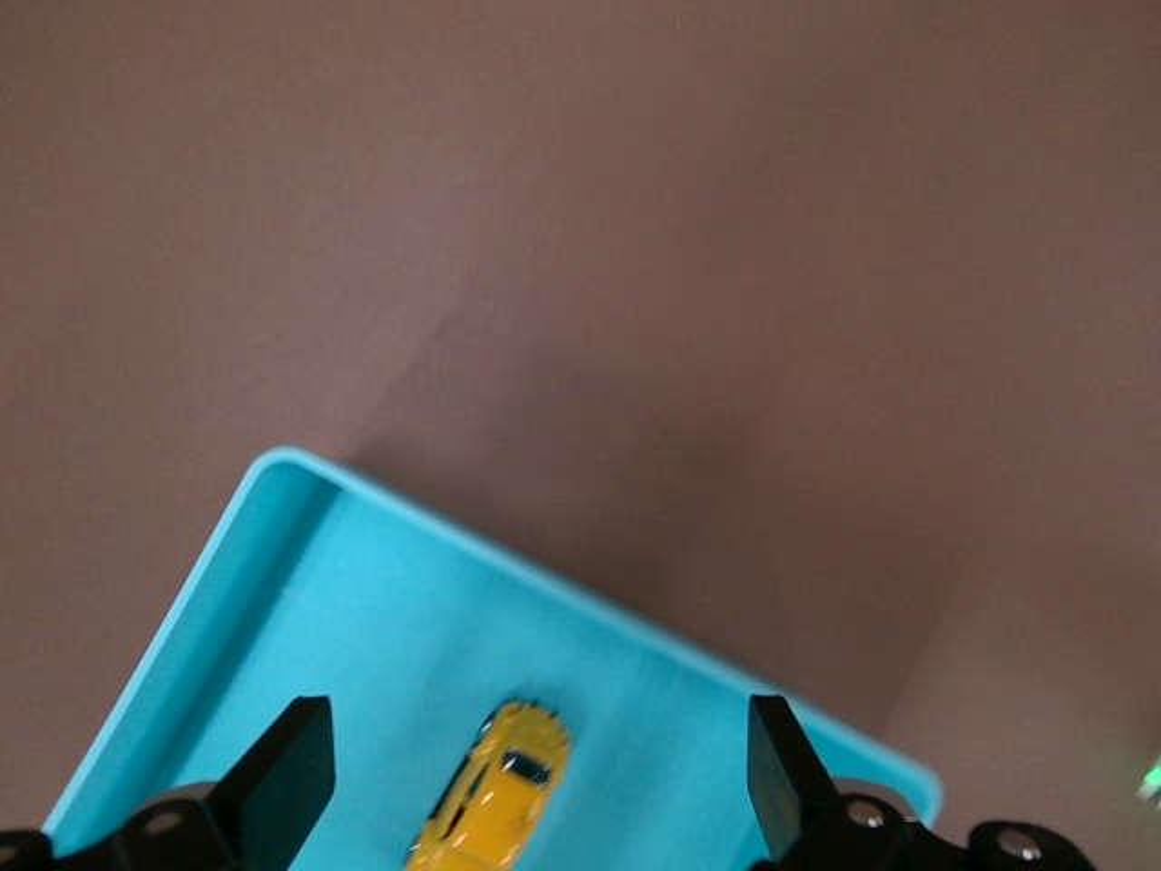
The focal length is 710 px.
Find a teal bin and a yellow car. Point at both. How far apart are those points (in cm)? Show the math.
Teal bin: pixel (329, 588), depth ≈ 34.8 cm
Yellow car: pixel (478, 830), depth ≈ 32.1 cm
Offset in the image plane ≈ 13.1 cm
Depth offset = 34.8 - 32.1 = 2.7 cm
Total distance = √(offset in the image plane² + depth offset²) = √(13.1² + 2.7²) = 13.4 cm
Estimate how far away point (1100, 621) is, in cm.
42.9
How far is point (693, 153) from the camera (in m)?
0.37
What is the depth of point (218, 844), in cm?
9.9
